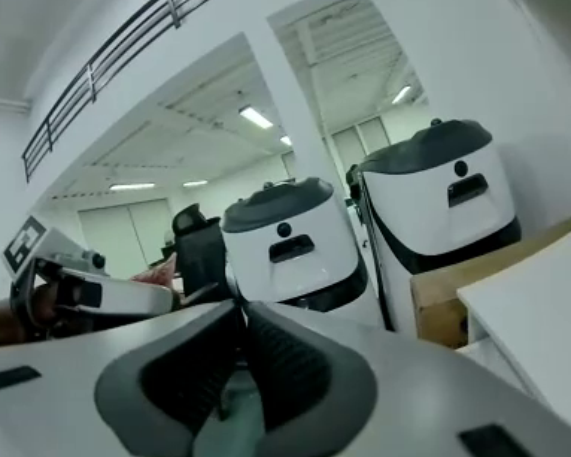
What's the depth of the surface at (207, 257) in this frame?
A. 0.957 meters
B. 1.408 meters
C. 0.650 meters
B.

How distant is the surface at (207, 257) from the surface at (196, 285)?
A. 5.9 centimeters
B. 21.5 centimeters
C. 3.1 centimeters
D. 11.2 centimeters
B.

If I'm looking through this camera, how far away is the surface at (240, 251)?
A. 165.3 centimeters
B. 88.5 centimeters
B.

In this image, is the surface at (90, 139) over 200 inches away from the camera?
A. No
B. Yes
A.

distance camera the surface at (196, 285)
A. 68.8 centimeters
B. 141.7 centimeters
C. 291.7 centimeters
B.

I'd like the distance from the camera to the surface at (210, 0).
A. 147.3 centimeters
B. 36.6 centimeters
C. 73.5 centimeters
A.

